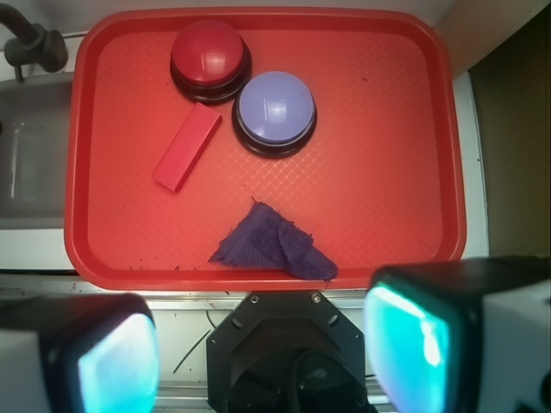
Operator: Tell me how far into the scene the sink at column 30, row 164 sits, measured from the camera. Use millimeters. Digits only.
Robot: 301
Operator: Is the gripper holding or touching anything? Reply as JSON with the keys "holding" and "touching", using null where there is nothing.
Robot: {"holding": null, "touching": null}
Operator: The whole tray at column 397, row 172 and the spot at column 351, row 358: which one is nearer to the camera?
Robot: spot at column 351, row 358
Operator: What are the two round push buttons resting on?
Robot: A red tray
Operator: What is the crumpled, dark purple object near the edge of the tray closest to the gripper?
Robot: It is a crumpled piece of dark purple cloth.
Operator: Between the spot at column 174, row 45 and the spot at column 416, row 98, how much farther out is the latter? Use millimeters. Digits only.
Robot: 45
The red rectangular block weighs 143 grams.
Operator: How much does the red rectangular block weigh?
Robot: The red rectangular block weighs 143 grams.
